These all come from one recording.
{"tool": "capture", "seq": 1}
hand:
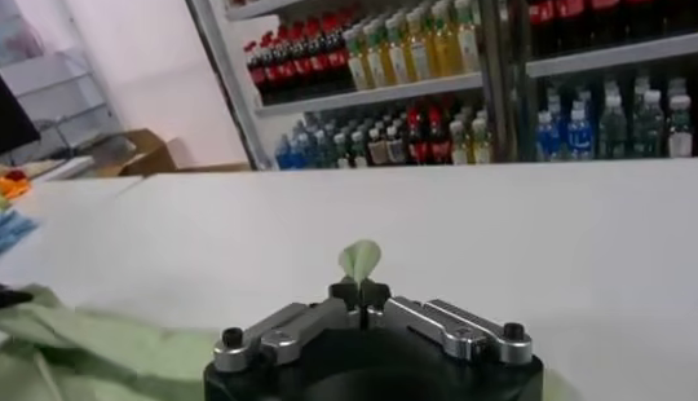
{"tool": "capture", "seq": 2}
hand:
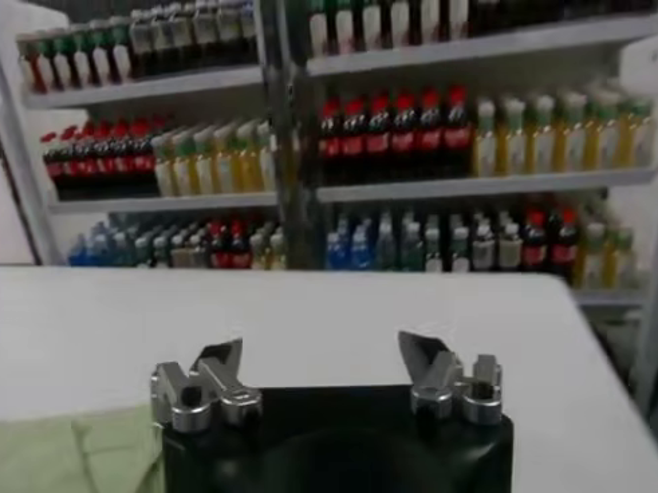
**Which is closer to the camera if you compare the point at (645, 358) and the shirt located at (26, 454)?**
the shirt located at (26, 454)

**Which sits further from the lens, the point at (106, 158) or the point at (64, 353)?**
the point at (106, 158)

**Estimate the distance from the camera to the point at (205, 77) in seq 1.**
250 cm

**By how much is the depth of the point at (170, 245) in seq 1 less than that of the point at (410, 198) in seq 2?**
86 cm

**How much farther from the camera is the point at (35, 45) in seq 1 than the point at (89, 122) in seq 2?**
137 cm

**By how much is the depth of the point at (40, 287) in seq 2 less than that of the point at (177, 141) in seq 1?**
228 cm

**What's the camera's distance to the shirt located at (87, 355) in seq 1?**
43 cm

